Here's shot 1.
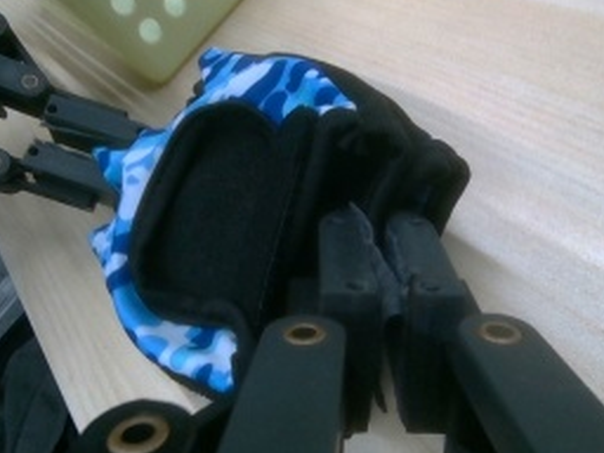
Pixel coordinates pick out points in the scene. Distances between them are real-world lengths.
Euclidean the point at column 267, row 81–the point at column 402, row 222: 45 millimetres
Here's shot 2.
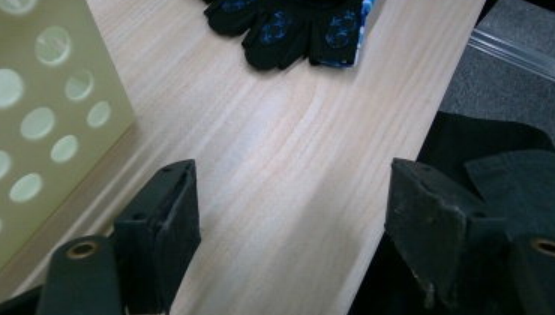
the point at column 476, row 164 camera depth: 234 millimetres
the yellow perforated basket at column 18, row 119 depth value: 77 millimetres
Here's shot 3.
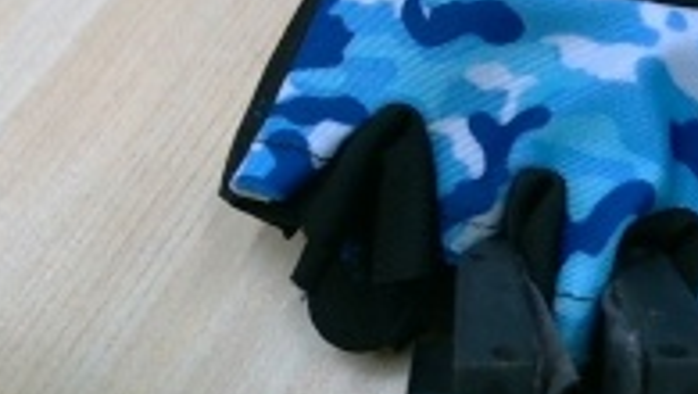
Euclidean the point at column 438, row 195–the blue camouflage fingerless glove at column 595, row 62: 24 millimetres
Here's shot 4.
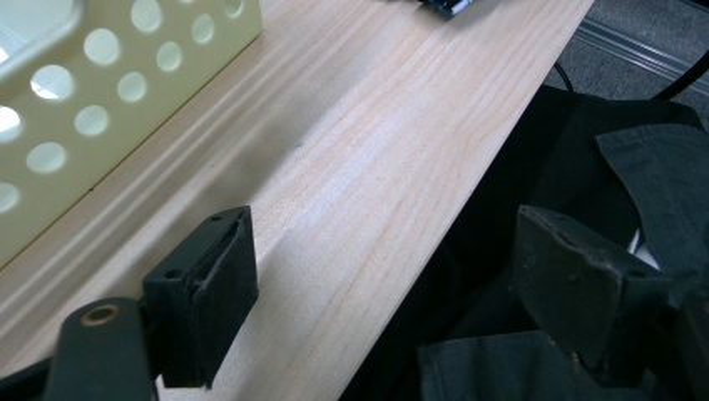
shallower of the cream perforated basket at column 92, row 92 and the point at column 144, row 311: the point at column 144, row 311
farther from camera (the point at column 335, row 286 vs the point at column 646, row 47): the point at column 646, row 47
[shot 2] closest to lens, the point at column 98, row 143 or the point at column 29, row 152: the point at column 29, row 152
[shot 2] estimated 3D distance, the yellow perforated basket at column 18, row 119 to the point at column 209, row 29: 97 millimetres
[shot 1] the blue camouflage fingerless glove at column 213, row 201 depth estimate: 111 millimetres
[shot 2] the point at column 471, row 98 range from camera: 1021 millimetres
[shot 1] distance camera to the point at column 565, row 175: 123 millimetres
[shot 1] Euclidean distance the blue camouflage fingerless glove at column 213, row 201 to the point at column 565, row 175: 85 millimetres
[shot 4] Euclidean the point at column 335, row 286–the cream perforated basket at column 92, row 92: 86 millimetres
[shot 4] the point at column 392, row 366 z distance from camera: 194 millimetres
